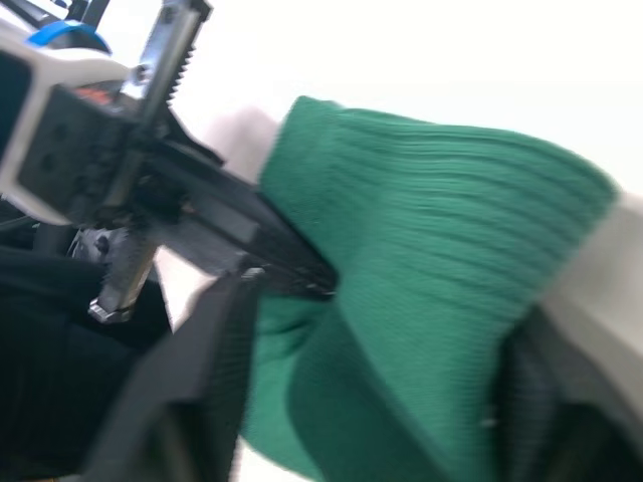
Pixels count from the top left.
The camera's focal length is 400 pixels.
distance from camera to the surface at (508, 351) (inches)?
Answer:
2.5 in
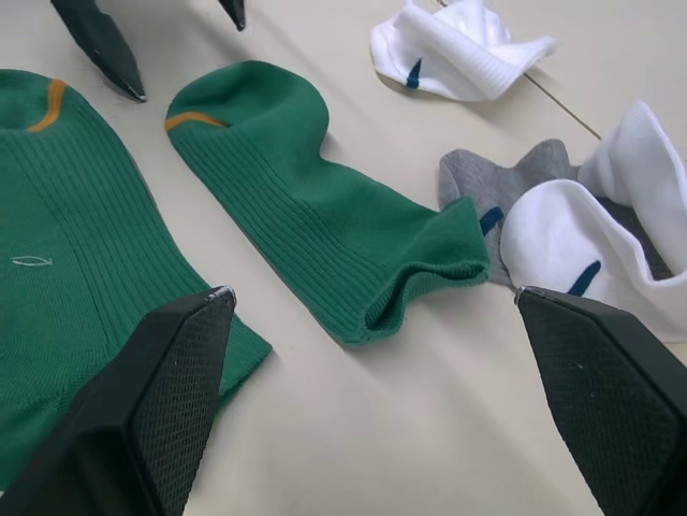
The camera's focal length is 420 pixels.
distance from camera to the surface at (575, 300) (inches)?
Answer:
3.4 in
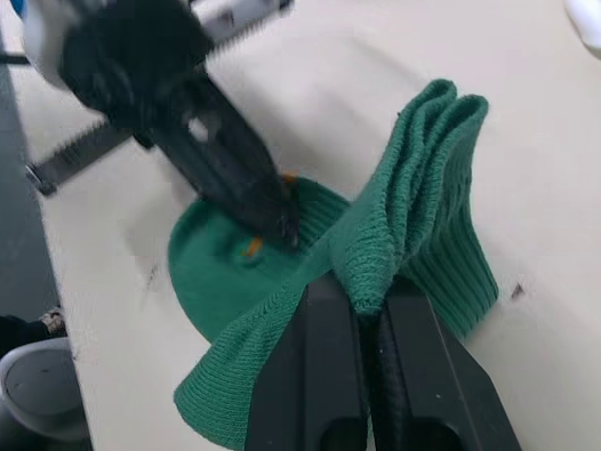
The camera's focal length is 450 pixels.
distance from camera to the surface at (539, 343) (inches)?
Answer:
5.8 in
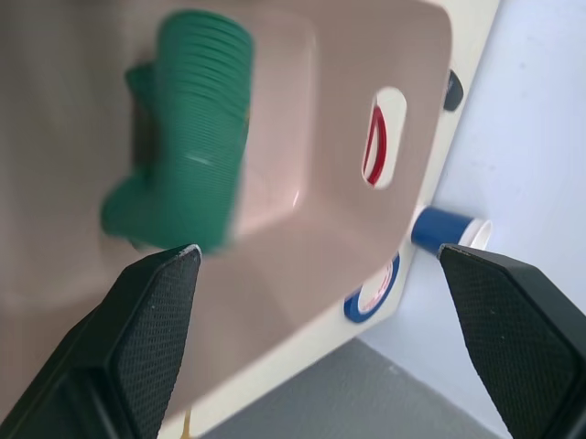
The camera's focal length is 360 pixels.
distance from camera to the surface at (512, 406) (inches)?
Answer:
2.8 in
